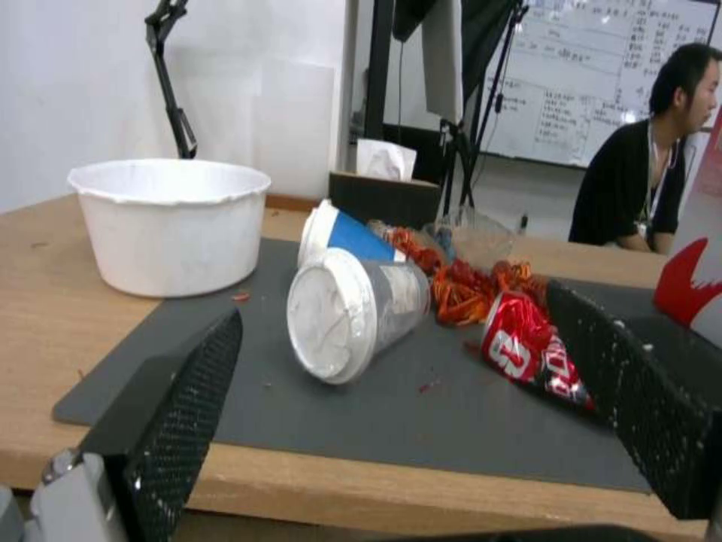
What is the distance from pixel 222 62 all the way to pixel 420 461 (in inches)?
30.35

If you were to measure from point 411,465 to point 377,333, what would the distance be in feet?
0.28

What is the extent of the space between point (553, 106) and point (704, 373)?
2846 millimetres

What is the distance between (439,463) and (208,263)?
30.2cm

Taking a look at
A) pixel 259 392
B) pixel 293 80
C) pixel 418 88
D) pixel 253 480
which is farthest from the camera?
pixel 418 88

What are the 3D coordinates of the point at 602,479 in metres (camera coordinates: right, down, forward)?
(0.179, 0.114, 0.269)

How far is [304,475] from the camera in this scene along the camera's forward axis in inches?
9.59

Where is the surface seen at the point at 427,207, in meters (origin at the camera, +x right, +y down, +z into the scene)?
(0.140, -0.105, 0.767)

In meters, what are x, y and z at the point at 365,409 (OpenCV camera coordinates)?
(0.004, 0.084, 0.305)

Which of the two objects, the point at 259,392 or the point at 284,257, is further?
the point at 284,257

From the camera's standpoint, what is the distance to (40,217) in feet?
1.94

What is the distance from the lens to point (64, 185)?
0.86 metres

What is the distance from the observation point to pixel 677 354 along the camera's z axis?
0.08 metres

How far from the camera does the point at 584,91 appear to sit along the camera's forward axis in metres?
2.46

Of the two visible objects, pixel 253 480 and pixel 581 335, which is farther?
pixel 253 480

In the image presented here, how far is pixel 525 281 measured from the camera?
0.51 meters

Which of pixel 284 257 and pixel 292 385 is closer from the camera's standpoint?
pixel 292 385

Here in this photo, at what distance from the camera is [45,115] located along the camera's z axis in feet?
2.69

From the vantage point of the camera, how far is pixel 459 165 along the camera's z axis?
2571mm

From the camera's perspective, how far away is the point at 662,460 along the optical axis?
0.08 meters

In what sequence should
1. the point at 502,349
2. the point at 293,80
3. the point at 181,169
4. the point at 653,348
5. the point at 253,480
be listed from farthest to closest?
the point at 293,80, the point at 181,169, the point at 502,349, the point at 253,480, the point at 653,348

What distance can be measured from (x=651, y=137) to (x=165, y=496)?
216.4 centimetres

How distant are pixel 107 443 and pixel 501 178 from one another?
302.8 cm
